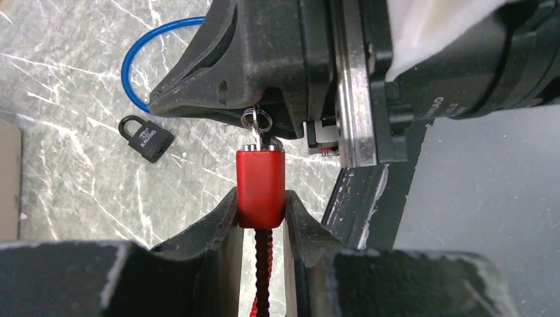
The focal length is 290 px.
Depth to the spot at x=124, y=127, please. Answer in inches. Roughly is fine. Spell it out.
Nineteen inches
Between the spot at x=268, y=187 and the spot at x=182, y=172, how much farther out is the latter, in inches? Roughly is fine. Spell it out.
Fifteen inches
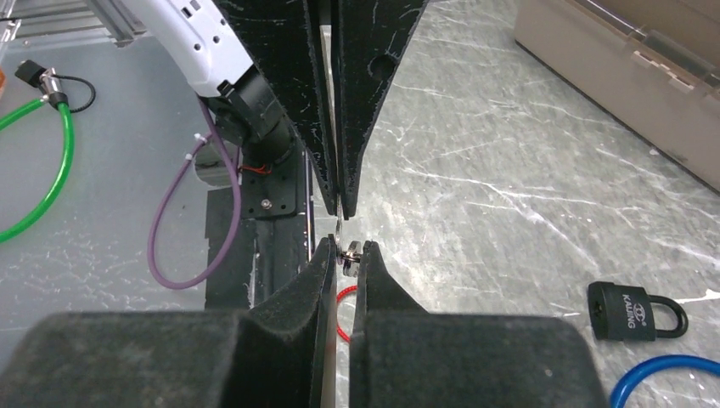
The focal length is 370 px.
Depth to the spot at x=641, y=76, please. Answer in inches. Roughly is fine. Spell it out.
Sixteen inches
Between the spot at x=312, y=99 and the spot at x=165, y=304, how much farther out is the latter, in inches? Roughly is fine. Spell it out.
Twelve inches
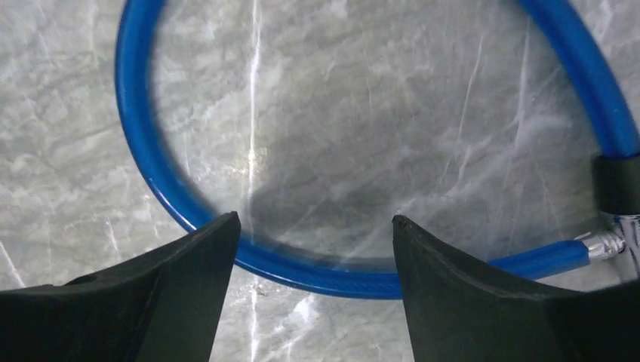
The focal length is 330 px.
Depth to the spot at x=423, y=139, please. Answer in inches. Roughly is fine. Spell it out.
Six inches
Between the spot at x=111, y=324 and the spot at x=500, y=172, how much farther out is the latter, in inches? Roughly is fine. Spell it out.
Three inches
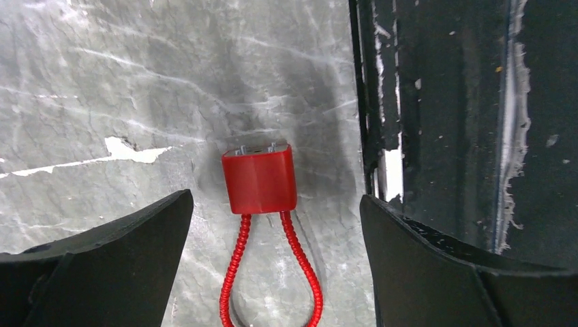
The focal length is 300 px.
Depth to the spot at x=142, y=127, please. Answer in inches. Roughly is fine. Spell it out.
Six inches
